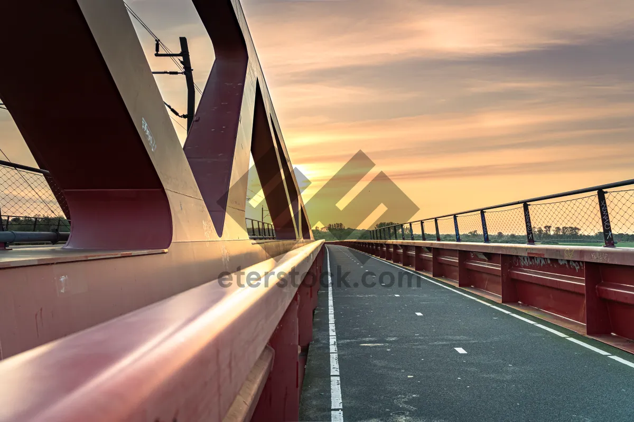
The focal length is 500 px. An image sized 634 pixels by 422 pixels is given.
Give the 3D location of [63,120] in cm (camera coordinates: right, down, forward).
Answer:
(-184, -66, 364)

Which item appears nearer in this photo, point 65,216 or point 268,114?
point 65,216

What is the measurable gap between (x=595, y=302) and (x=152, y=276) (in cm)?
640

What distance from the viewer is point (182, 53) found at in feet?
80.2

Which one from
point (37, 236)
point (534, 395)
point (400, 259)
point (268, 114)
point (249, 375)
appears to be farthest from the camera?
point (400, 259)

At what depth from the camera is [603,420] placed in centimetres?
424

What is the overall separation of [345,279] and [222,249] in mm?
11919

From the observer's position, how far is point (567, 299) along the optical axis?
27.2ft

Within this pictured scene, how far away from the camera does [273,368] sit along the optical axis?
2.71 meters

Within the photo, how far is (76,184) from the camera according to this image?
13.3ft

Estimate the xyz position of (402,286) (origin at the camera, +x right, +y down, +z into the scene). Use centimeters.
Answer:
(243, 216, 1435)

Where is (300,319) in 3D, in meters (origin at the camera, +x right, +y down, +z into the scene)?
(-0.18, 1.18, 5.46)

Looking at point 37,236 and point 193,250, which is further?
point 37,236

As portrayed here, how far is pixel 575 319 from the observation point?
800 centimetres

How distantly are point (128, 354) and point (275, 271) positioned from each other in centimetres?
163

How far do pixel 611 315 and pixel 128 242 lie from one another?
653 centimetres

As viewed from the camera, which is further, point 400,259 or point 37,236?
point 400,259

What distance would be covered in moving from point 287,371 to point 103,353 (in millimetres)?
2058

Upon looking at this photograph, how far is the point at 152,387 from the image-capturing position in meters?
0.76

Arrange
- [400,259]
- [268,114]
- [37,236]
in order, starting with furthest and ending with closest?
[400,259], [268,114], [37,236]

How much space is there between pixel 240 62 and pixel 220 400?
7744mm

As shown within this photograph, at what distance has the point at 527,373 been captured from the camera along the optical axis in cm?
561

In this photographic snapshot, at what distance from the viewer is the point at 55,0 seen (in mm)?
2898
